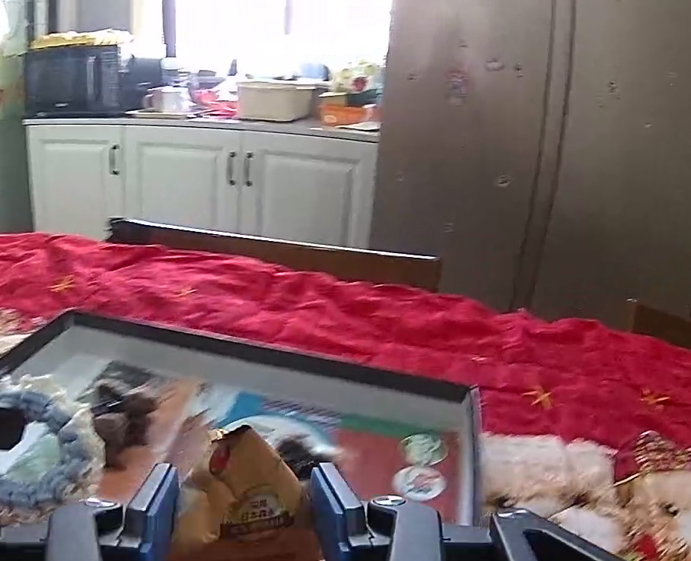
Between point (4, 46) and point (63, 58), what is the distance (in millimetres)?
350

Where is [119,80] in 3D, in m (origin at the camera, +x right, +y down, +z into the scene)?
(-0.763, -0.725, 1.801)

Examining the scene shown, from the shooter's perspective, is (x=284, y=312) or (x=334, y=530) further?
(x=284, y=312)

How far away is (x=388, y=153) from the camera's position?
136.8 cm

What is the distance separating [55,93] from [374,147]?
3.945ft

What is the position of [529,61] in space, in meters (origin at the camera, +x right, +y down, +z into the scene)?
(0.446, -0.516, 1.222)

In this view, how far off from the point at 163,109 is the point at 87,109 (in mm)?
286

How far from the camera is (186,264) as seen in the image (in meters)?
0.62

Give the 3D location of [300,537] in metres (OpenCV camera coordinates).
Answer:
(-0.009, 0.059, 0.121)

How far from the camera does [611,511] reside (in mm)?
321

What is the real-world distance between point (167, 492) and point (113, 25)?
2.44m

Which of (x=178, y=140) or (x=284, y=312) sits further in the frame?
(x=178, y=140)

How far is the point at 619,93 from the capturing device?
1.20m

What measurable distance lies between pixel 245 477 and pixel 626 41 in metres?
1.40

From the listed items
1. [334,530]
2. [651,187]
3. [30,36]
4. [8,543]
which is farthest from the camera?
[30,36]

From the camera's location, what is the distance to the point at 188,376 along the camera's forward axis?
1.317 feet

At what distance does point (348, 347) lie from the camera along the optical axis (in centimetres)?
48.6

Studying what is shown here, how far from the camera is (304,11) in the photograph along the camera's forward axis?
204.2 cm

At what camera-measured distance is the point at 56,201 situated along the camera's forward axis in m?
1.98

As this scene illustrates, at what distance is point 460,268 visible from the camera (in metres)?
1.42

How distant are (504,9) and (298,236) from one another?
3.233ft

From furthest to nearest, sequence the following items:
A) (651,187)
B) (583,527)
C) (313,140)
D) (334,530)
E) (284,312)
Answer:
1. (313,140)
2. (651,187)
3. (284,312)
4. (583,527)
5. (334,530)

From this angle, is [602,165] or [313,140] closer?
[602,165]
